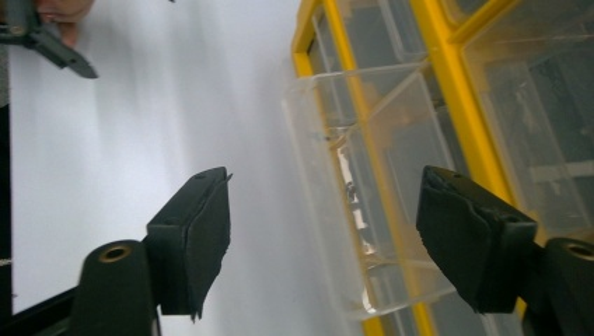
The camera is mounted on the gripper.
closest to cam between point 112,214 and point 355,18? point 355,18
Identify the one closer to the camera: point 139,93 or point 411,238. point 411,238
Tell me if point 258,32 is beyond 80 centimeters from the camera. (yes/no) no
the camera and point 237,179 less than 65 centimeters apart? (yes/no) yes
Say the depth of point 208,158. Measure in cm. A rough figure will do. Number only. 33
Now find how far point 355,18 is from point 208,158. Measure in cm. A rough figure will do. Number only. 20
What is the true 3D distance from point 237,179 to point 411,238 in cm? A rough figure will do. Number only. 19
